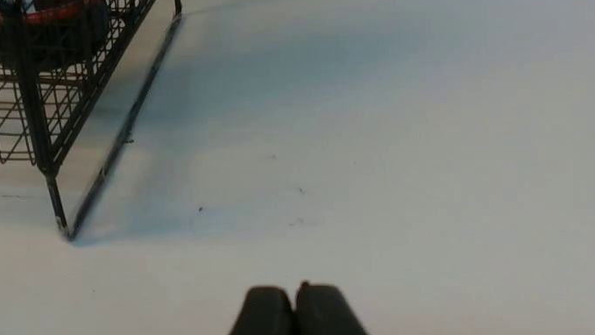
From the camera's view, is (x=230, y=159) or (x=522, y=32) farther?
(x=522, y=32)

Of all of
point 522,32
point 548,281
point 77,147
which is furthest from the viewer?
point 522,32

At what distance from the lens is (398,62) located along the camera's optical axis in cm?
49.2

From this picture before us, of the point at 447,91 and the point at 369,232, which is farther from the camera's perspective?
the point at 447,91

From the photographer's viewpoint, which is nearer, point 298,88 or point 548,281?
point 548,281

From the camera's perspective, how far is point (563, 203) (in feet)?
1.271

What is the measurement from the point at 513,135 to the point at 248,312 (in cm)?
35.0

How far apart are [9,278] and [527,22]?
1.193ft

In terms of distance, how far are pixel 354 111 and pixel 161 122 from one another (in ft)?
0.357

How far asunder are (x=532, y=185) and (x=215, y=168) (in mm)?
159

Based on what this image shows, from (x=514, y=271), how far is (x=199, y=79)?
22.2cm

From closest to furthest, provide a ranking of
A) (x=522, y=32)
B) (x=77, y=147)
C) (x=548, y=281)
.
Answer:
(x=548, y=281) → (x=77, y=147) → (x=522, y=32)

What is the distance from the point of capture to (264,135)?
1.416 ft

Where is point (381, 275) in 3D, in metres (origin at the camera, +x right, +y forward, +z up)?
(0.037, 0.350, -0.047)

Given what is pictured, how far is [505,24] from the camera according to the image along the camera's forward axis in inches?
20.80

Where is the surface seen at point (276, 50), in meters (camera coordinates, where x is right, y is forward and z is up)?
(-0.013, 0.505, 0.075)

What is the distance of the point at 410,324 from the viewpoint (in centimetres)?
32.8

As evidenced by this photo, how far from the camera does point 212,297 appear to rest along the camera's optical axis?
33.9 centimetres

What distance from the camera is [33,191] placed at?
39.3cm

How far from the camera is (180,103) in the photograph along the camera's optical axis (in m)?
0.457

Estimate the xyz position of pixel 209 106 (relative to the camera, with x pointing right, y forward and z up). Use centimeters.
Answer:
(-5.0, 45.4, 3.5)

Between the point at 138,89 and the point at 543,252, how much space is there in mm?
245

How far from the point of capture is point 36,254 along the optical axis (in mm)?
358
